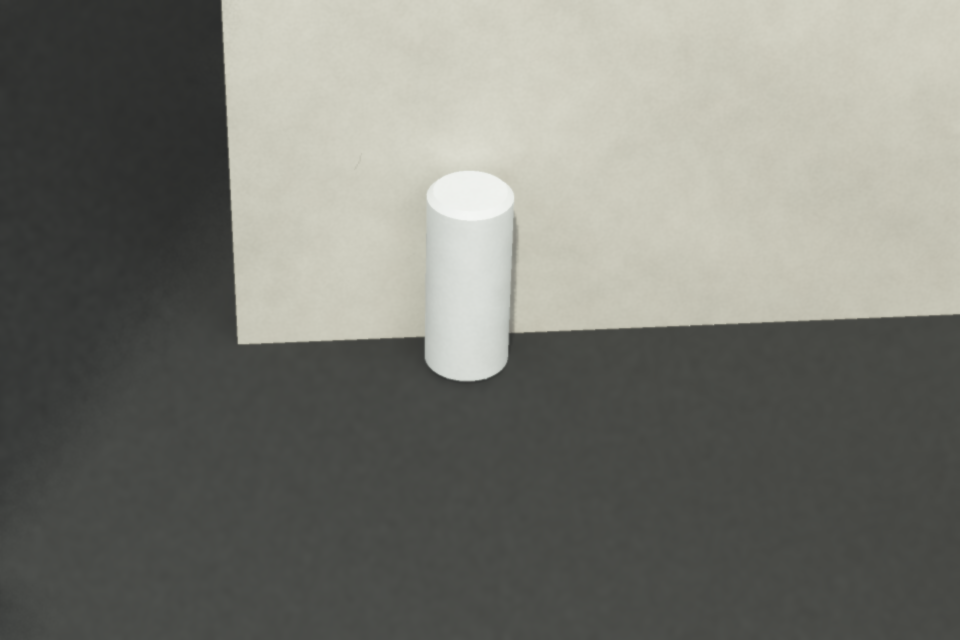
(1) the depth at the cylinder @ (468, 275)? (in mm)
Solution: Somewhere near 472 millimeters.
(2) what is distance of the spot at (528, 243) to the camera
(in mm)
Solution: Roughly 492 millimeters from the viewpoint.
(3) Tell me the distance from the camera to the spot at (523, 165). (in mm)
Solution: Close to 480 millimeters.
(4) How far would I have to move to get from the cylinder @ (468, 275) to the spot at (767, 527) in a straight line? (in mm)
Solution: I'd say 80 millimeters.
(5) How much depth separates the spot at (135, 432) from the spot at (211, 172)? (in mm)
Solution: Around 82 millimeters deeper.
